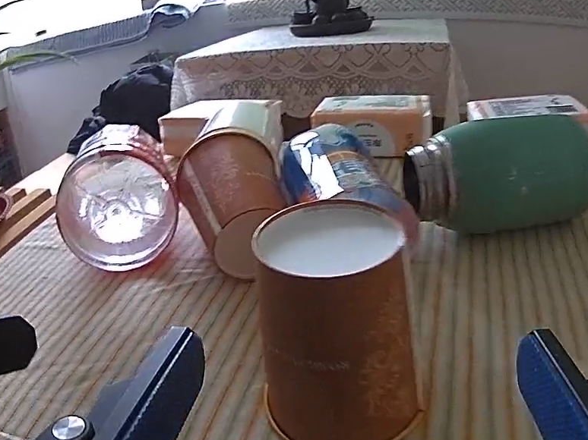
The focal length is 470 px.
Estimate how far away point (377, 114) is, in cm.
42.8
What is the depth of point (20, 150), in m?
2.187
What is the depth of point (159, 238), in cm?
28.4
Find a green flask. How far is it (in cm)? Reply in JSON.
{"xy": [514, 171], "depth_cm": 27.2}
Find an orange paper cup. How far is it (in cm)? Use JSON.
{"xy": [227, 185], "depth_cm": 26.6}
